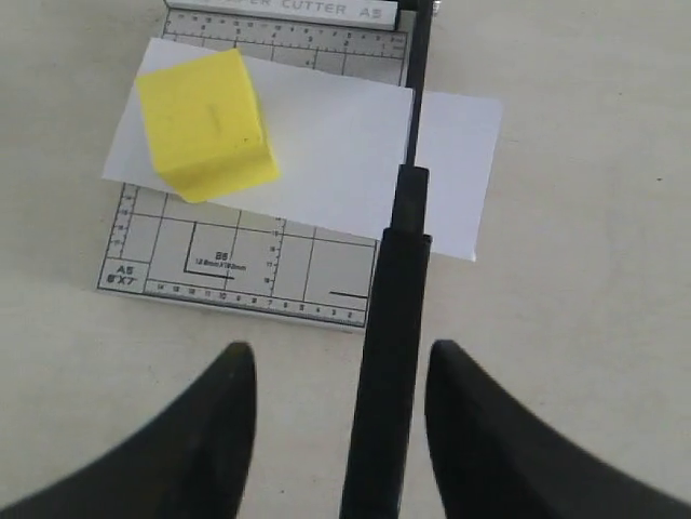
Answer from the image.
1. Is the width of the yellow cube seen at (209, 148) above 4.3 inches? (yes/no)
no
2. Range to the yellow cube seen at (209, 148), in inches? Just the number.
11.5
